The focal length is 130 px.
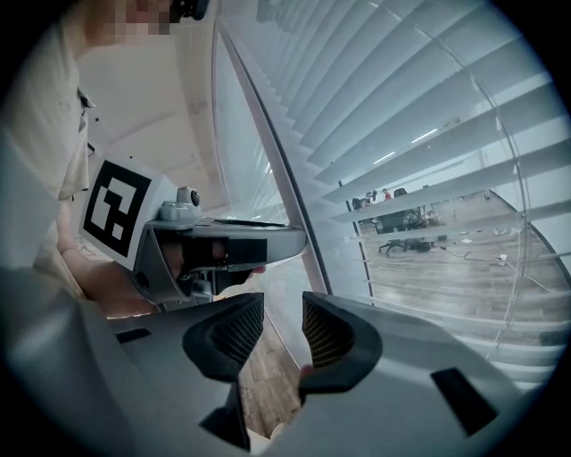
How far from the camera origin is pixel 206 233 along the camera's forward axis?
93mm

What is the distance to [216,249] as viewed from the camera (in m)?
0.10

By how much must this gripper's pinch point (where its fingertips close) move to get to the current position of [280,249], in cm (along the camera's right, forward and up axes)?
(0.4, 1.4, 3.2)

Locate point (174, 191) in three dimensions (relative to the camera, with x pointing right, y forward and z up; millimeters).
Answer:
(-101, 103, 33)

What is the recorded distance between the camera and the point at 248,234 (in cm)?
10.6

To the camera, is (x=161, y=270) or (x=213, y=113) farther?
(x=213, y=113)

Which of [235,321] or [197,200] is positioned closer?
[235,321]

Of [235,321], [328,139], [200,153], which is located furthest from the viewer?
[200,153]

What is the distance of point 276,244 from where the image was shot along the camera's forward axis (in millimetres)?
118

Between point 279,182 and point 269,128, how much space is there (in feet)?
0.24

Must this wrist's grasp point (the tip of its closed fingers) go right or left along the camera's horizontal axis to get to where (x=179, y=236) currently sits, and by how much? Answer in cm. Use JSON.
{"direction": "left", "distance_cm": 7.1}

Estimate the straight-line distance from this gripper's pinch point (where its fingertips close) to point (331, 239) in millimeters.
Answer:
75

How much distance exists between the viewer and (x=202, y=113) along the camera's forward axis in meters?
1.64

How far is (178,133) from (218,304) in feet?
9.95

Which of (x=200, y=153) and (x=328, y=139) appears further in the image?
(x=200, y=153)

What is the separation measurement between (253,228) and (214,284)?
0.306 feet

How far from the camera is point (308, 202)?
14.2cm

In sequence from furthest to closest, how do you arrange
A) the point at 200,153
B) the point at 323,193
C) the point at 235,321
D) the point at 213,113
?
the point at 200,153, the point at 213,113, the point at 323,193, the point at 235,321

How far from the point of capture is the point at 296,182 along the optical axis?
0.475 feet

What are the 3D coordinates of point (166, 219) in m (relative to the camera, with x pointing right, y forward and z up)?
(-0.087, 0.082, 0.006)

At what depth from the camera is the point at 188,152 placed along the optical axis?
2.28 metres

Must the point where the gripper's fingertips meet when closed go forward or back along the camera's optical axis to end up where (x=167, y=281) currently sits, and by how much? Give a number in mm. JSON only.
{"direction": "back", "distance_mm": 29}

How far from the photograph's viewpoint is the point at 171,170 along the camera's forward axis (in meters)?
2.47

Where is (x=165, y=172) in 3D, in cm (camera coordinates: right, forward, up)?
(-273.2, 239.8, 124.9)

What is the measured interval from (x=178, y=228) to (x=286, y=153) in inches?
5.23

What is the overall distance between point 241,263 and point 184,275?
0.177ft

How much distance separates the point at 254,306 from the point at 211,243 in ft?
0.19
